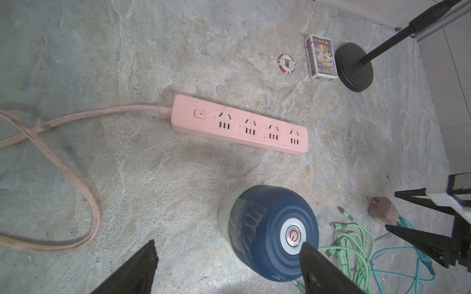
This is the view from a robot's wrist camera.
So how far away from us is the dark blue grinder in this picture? about 139 mm
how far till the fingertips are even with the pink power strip about 172 mm
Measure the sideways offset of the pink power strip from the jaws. right 17 mm
